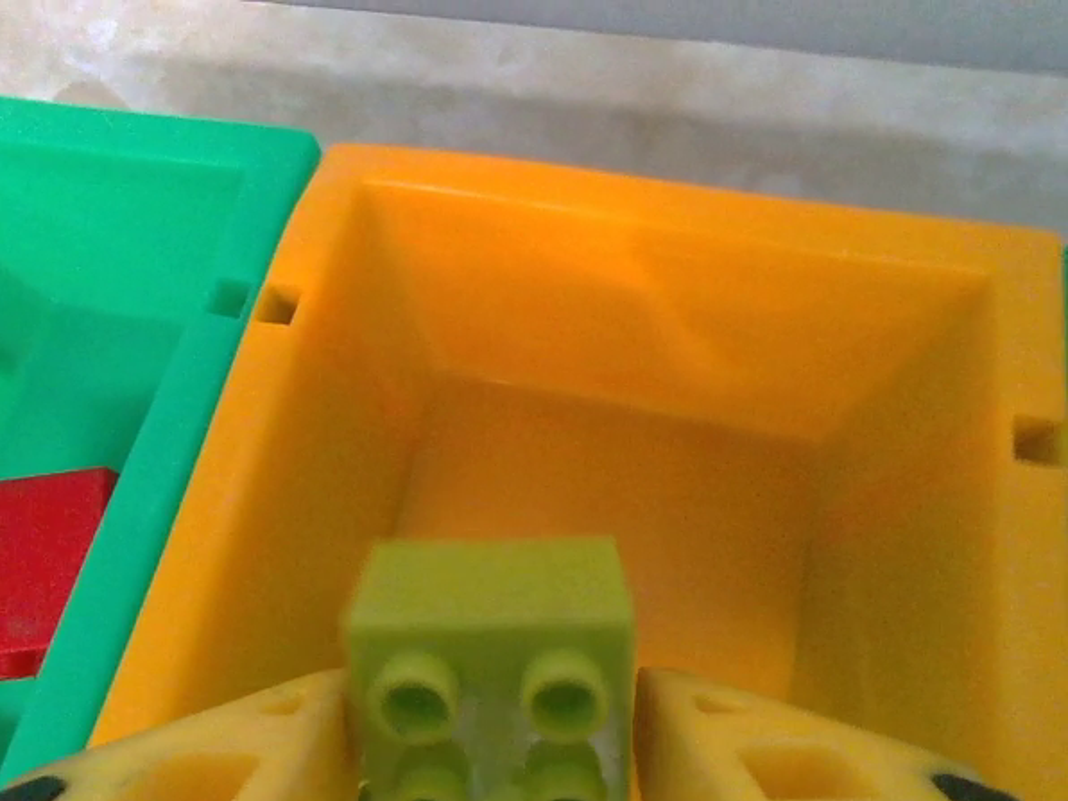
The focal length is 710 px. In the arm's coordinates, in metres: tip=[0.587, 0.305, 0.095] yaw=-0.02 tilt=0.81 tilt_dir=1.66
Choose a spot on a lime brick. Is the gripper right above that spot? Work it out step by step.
Lime brick: pixel (486, 667)
Going straight down, the gripper lands at: (499, 703)
Offset right in the image ≈ 0.001 m
Offset up in the image ≈ 0.004 m
Image right, in the arm's axes = (cos(yaw), sin(yaw)) = (cos(-0.02), sin(-0.02)) = (1.000, -0.020)
Image up, in the arm's axes = (-sin(yaw), cos(yaw)) = (0.020, 1.000)
Move = offset right × image right + offset up × image up = 0.001 × (1.000, -0.020) + 0.004 × (0.020, 1.000) = (0.001, 0.004) m
Goal = tip + move = (0.587, 0.305) + (0.001, 0.004) = (0.588, 0.309) m
Length of the move = √(0.001² + 0.004²) = 0.004 m
Lined up (within 0.02 m)? 0.004 < 0.02, so yes
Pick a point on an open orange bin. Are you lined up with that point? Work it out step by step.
Open orange bin: pixel (674, 339)
Going straight down, the gripper lands at: (499, 703)
Offset right in the image ≈ 0.033 m
Offset up in the image ≈ 0.067 m
Image right, in the arm's axes = (cos(yaw), sin(yaw)) = (cos(-0.02), sin(-0.02)) = (1.000, -0.020)
Image up, in the arm's axes = (-sin(yaw), cos(yaw)) = (0.020, 1.000)
Move = offset right × image right + offset up × image up = 0.033 × (1.000, -0.020) + 0.067 × (0.020, 1.000) = (0.034, 0.066) m
Goal = tip + move = (0.587, 0.305) + (0.034, 0.066) = (0.621, 0.371) m
Length of the move = √(0.034² + 0.066²) = 0.074 m
Lined up (within 0.02 m)? 0.074 ≥ 0.02, so no
